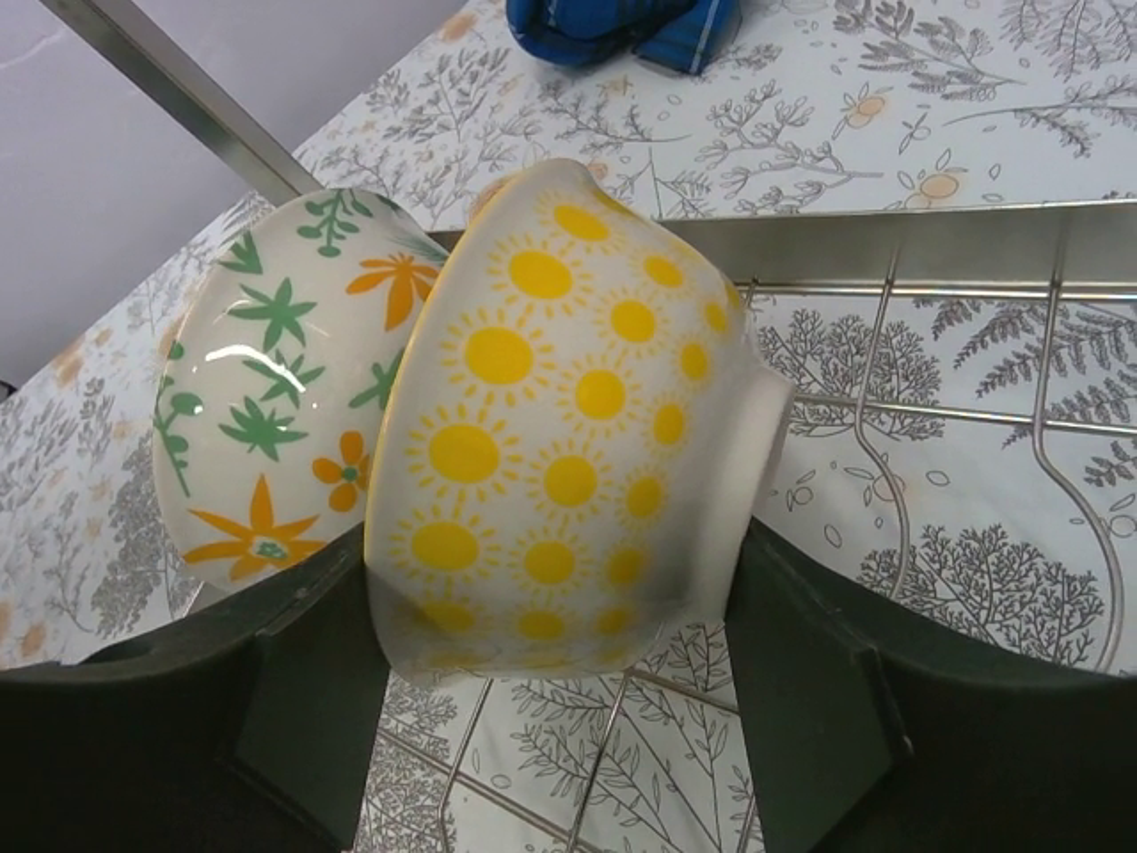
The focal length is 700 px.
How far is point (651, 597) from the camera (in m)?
0.121
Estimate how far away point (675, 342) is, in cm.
11.5
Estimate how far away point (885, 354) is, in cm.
23.4
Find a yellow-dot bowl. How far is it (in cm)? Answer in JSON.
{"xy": [581, 436], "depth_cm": 10.9}
